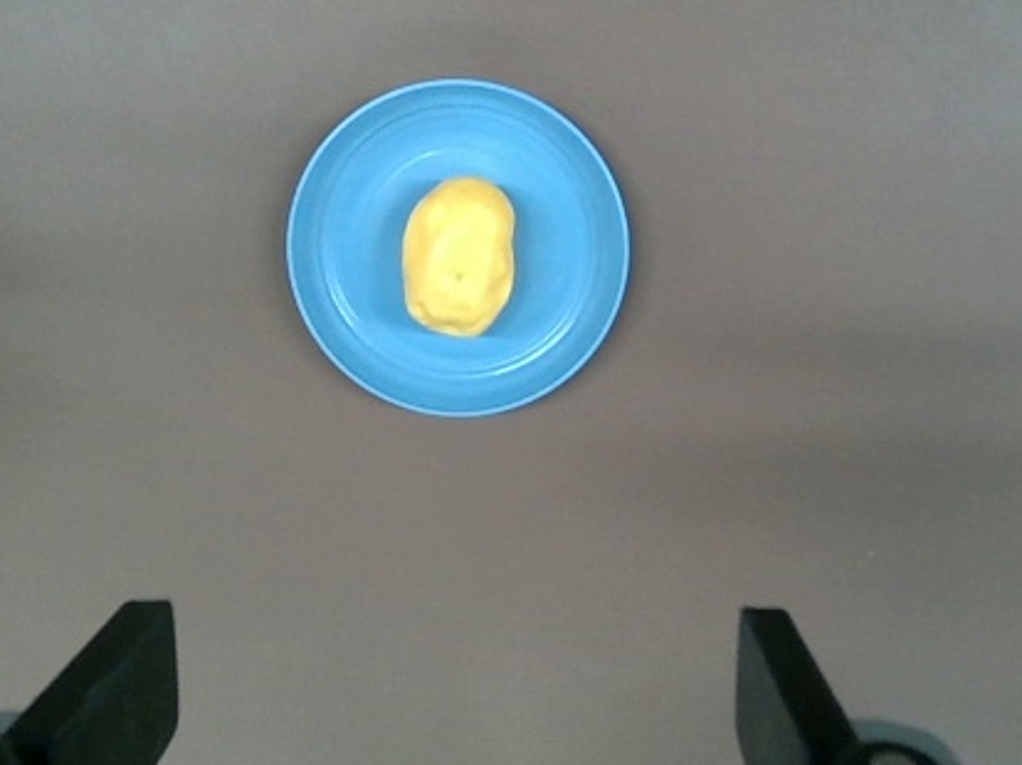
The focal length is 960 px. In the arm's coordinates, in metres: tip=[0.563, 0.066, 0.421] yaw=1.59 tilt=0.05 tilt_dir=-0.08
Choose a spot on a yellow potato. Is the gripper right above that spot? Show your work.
Yellow potato: at (460, 225)
Where the gripper would land: (506, 277)
Offset right in the image ≈ -0.024 m
Offset up in the image ≈ 0.030 m
Image right, in the arm's axes = (cos(yaw), sin(yaw)) = (cos(1.59), sin(1.59)) = (-0.019, 1.000)
Image up, in the arm's axes = (-sin(yaw), cos(yaw)) = (-1.000, -0.019)
Move = offset right * image right + offset up * image up = -0.024 * (-0.019, 1.000) + 0.030 * (-1.000, -0.019) = (-0.030, -0.025) m
New position = tip + move = (0.563, 0.066) + (-0.030, -0.025) = (0.533, 0.041) m
Length of the move = sqrt((-0.030)^2 + (-0.025)^2) = 0.039 m
Lined up (within 0.02 m)? 0.039 >= 0.02, so no
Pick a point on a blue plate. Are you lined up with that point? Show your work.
Blue plate: at (438, 129)
Where the gripper would land: (506, 277)
Offset right in the image ≈ -0.039 m
Offset up in the image ≈ 0.083 m
Image right, in the arm's axes = (cos(yaw), sin(yaw)) = (cos(1.59), sin(1.59)) = (-0.019, 1.000)
Image up, in the arm's axes = (-sin(yaw), cos(yaw)) = (-1.000, -0.019)
Move = offset right * image right + offset up * image up = -0.039 * (-0.019, 1.000) + 0.083 * (-1.000, -0.019) = (-0.082, -0.041) m
New position = tip + move = (0.563, 0.066) + (-0.082, -0.041) = (0.481, 0.025) m
Length of the move = sqrt((-0.082)^2 + (-0.041)^2) = 0.092 m
Lined up (within 0.02 m)? 0.092 >= 0.02, so no
